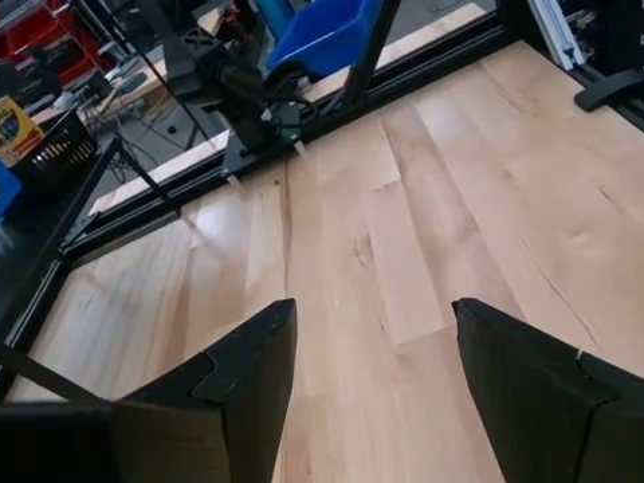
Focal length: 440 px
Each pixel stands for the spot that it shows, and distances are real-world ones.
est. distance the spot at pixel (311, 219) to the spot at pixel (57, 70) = 320.3 cm.
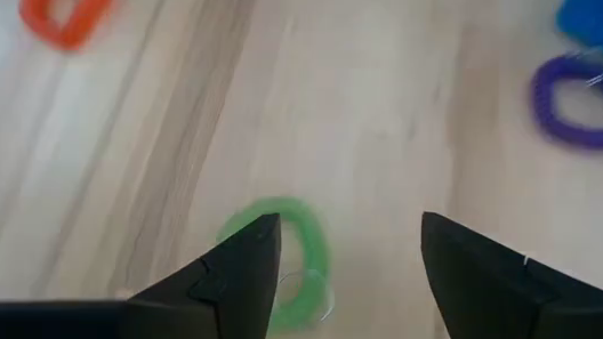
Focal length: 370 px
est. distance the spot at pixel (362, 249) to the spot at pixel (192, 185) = 8.2 cm.
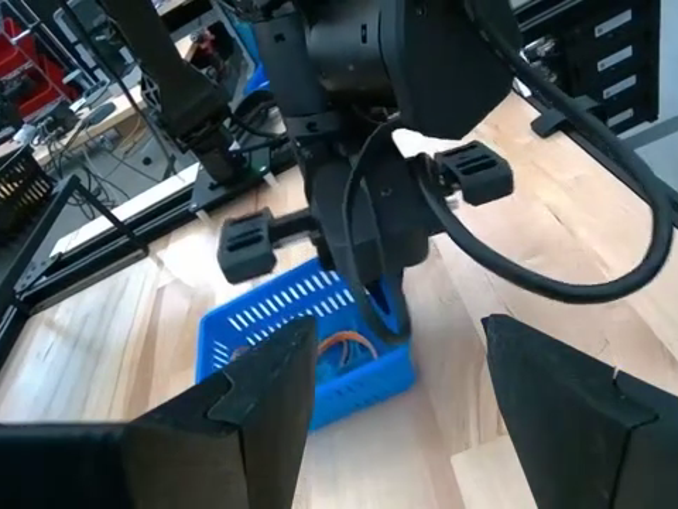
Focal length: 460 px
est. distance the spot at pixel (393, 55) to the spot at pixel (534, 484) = 13.4 cm.
